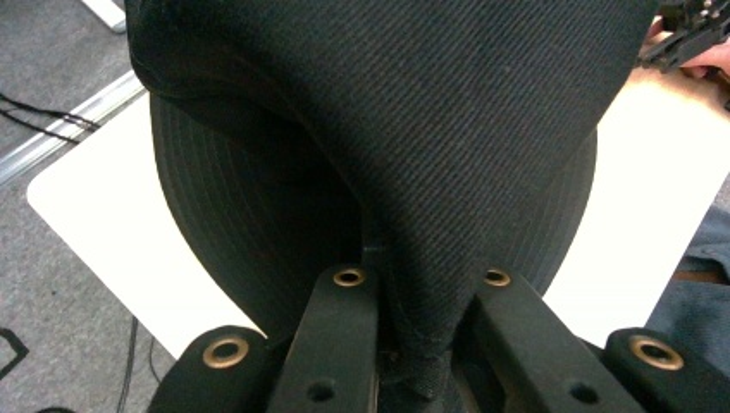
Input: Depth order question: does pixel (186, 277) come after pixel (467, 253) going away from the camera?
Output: yes
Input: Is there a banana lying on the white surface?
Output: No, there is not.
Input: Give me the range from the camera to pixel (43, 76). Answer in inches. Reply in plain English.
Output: Roughly 46.9in from the viewpoint.
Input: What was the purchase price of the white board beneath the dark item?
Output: The purchase price cannot be determined from the photo.
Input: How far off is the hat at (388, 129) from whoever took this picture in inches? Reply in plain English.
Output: 2.3in, roughly.
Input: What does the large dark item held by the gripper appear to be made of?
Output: Woven fabric.
